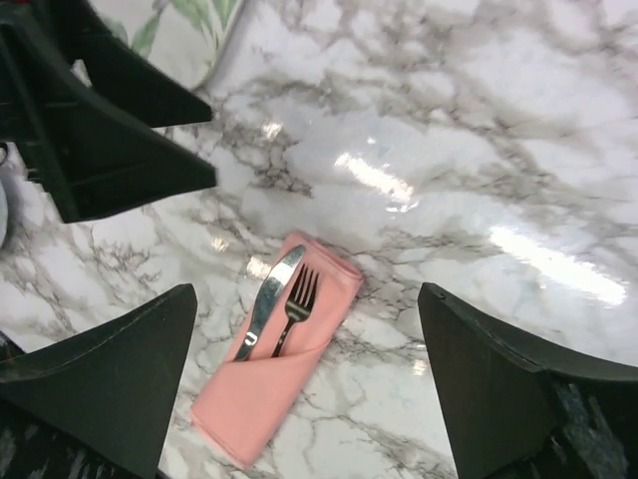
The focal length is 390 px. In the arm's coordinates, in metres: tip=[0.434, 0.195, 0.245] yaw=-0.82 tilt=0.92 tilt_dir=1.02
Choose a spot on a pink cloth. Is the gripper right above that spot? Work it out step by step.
Pink cloth: at (237, 411)
Spot straight below the gripper: (395, 263)
Gap right in the picture ≈ -0.161 m
Gap up in the picture ≈ -0.152 m
Picture right, in the arm's axes = (cos(yaw), sin(yaw)) = (cos(-0.82), sin(-0.82)) = (0.682, -0.731)
Picture up, in the arm's axes = (-sin(yaw), cos(yaw)) = (0.731, 0.682)
Move = gap right × picture right + gap up × picture up = -0.161 × (0.682, -0.731) + (-0.152) × (0.731, 0.682) = (-0.221, 0.014) m
Target = tip + move = (0.434, 0.195) + (-0.221, 0.014) = (0.213, 0.209) m
Distance to move = √((-0.221)² + 0.014²) = 0.221 m
Lined up (within 0.02 m)? 0.221 ≥ 0.02, so no
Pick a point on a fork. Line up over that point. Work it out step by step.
Fork: at (300, 303)
Spot straight below the gripper: (395, 263)
Gap right in the picture ≈ -0.090 m
Gap up in the picture ≈ -0.039 m
Picture right, in the arm's axes = (cos(yaw), sin(yaw)) = (cos(-0.82), sin(-0.82)) = (0.682, -0.731)
Picture up, in the arm's axes = (-sin(yaw), cos(yaw)) = (0.731, 0.682)
Move = gap right × picture right + gap up × picture up = -0.090 × (0.682, -0.731) + (-0.039) × (0.731, 0.682) = (-0.090, 0.039) m
Target = tip + move = (0.434, 0.195) + (-0.090, 0.039) = (0.344, 0.234) m
Distance to move = √((-0.090)² + 0.039²) = 0.098 m
Lined up before the move (within 0.02 m)? 0.098 ≥ 0.02, so no
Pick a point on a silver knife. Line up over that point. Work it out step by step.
Silver knife: at (282, 271)
Spot straight below the gripper: (395, 263)
Gap right in the picture ≈ -0.109 m
Gap up in the picture ≈ -0.008 m
Picture right, in the arm's axes = (cos(yaw), sin(yaw)) = (cos(-0.82), sin(-0.82)) = (0.682, -0.731)
Picture up, in the arm's axes = (-sin(yaw), cos(yaw)) = (0.731, 0.682)
Move = gap right × picture right + gap up × picture up = -0.109 × (0.682, -0.731) + (-0.008) × (0.731, 0.682) = (-0.080, 0.074) m
Target = tip + move = (0.434, 0.195) + (-0.080, 0.074) = (0.354, 0.269) m
Distance to move = √((-0.080)² + 0.074²) = 0.109 m
Lined up before the move (within 0.02 m)? 0.109 ≥ 0.02, so no
